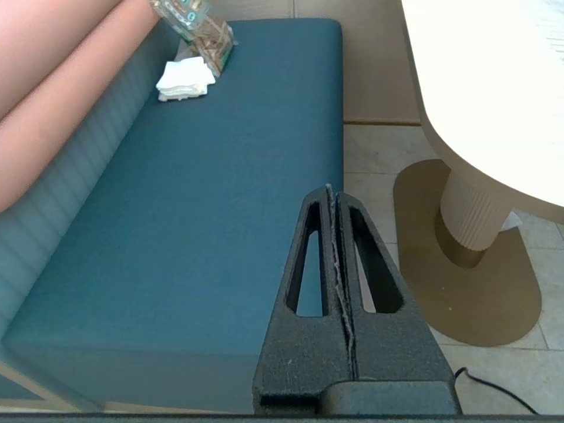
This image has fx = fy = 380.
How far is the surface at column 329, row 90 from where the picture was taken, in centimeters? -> approximately 100.2 cm
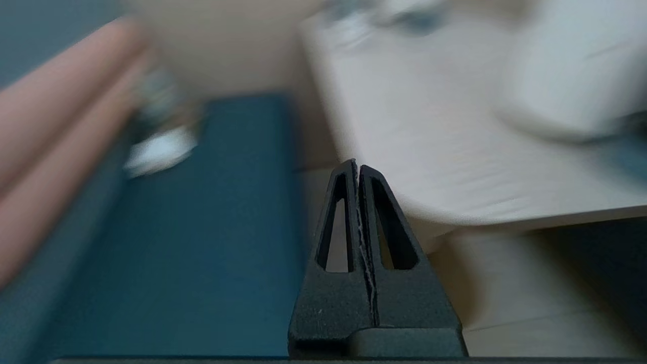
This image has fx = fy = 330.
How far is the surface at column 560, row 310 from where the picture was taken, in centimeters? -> approximately 109.1 cm
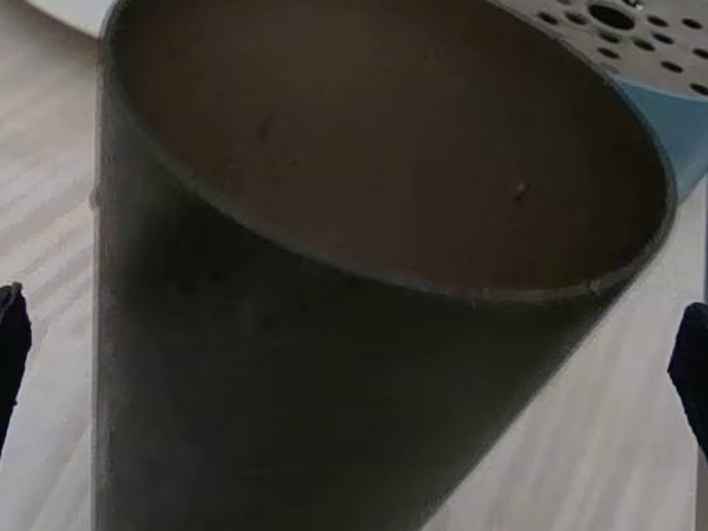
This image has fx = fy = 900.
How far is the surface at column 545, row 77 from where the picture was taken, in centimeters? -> approximately 15.0 cm
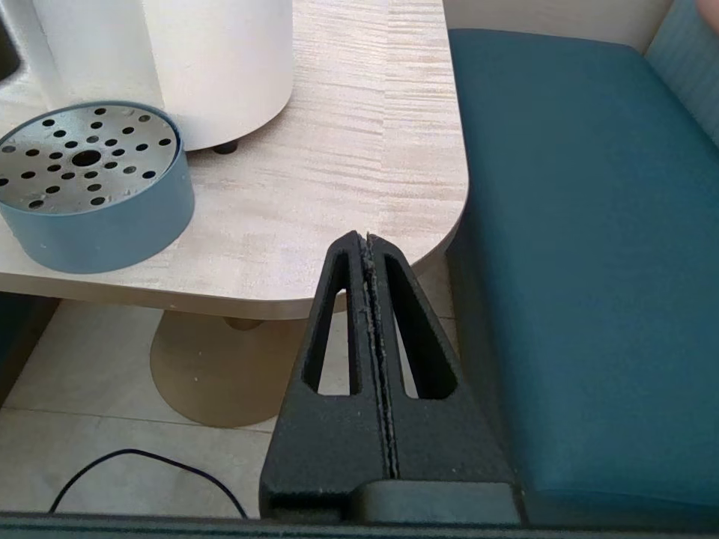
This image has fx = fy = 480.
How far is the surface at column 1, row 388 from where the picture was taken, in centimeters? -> approximately 92.3 cm
